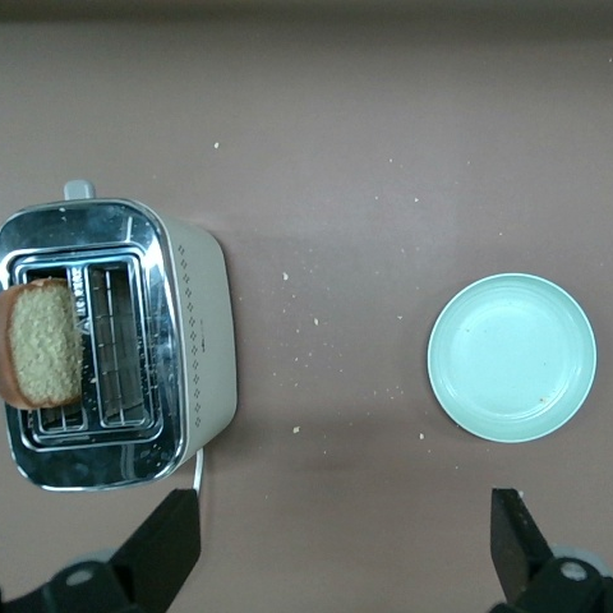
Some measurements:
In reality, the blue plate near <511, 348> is 20 cm wide.
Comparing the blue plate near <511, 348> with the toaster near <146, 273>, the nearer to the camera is the toaster.
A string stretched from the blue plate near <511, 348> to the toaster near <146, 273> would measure 40 cm.
